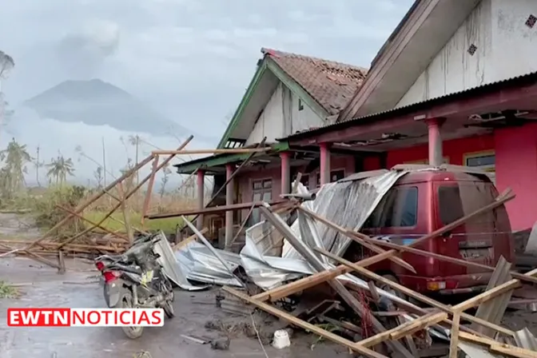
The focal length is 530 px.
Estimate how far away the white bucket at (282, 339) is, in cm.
649.6
